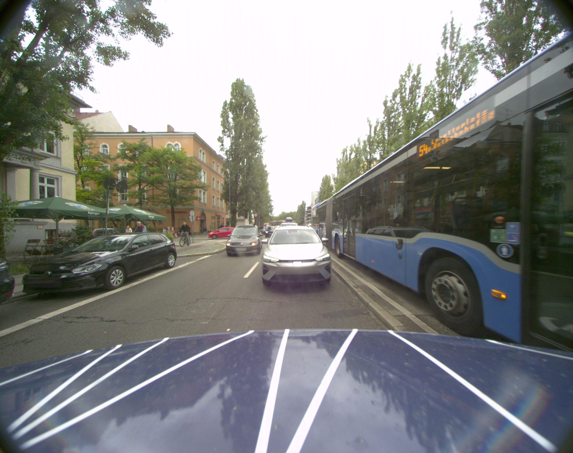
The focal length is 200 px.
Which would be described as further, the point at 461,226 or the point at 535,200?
the point at 535,200

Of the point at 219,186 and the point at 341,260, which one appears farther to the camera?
the point at 219,186

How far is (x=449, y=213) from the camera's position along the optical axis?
289cm

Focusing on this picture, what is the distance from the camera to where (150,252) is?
255 inches

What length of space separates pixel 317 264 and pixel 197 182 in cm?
3506

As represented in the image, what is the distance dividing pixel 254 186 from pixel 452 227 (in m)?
32.8

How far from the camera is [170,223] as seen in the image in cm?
3357

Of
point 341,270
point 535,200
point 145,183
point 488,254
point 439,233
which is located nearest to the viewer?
point 488,254

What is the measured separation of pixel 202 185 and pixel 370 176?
3033 centimetres

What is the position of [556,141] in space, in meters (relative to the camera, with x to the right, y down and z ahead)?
(2.97, -0.96, 2.22)

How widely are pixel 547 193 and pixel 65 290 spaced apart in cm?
907

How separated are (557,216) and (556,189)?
0.42m

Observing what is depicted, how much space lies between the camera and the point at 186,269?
811 centimetres

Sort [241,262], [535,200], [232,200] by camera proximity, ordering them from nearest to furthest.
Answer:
[535,200] → [241,262] → [232,200]

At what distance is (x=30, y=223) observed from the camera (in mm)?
11090

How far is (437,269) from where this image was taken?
8.96ft

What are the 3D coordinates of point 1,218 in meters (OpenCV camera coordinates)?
(-9.32, -0.33, 6.56)

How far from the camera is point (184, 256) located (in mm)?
11248

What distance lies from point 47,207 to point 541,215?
14.8 m

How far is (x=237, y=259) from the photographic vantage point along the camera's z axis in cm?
1041

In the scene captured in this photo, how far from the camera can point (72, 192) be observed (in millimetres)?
14888

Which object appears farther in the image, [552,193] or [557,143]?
[552,193]

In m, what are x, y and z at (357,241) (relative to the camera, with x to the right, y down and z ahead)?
(2.02, 0.38, 5.83)
